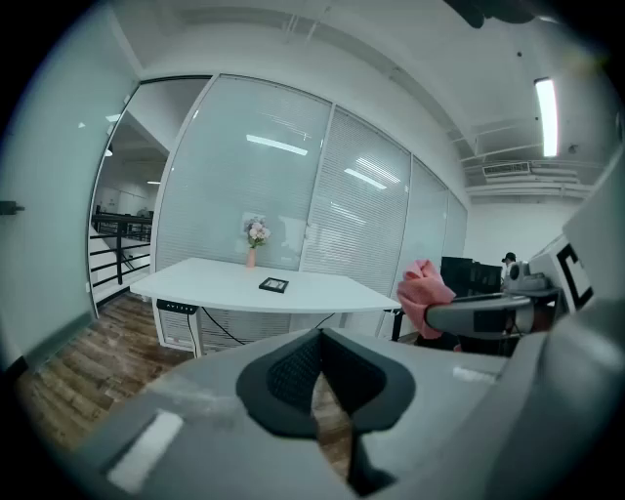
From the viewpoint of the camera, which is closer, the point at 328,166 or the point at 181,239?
the point at 181,239

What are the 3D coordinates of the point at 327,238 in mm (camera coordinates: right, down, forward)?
(108, -105, 1173)

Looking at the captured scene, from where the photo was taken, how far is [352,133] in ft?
3.716

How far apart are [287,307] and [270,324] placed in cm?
74.7

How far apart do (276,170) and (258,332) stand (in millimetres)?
1264

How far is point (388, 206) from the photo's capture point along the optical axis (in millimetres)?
1364

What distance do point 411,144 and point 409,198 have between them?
77.6 cm

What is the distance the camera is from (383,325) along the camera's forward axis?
5.373ft

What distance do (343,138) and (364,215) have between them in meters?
0.729

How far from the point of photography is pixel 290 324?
3.696 feet

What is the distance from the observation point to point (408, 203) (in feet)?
4.864

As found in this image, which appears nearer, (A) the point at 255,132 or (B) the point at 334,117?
(A) the point at 255,132

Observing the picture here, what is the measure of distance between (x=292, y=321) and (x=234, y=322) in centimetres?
45.6

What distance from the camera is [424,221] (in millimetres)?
1630

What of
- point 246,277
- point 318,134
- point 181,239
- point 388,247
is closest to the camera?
point 246,277

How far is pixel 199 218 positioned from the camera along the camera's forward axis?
0.841 m

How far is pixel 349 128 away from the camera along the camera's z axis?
3.671 feet

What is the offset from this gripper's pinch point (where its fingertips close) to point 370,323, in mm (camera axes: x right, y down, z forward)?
(639, 775, 1428)

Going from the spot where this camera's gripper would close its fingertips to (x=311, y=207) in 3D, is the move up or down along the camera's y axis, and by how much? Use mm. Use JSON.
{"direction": "up", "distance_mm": 391}

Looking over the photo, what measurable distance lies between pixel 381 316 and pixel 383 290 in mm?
390

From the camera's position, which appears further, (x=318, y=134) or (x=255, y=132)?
(x=318, y=134)

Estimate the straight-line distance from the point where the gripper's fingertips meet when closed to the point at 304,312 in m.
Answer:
0.450

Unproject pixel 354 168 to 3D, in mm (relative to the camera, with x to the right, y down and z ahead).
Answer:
(352, -739, 1180)

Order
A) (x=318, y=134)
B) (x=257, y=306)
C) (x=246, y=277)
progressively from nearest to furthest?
(x=257, y=306) → (x=246, y=277) → (x=318, y=134)

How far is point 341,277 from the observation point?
3.814ft

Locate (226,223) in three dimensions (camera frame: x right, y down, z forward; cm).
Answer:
(-60.0, -19.6, 91.0)

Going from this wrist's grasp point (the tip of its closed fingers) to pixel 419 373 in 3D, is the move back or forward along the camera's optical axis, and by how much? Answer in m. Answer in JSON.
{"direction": "back", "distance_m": 0.068}
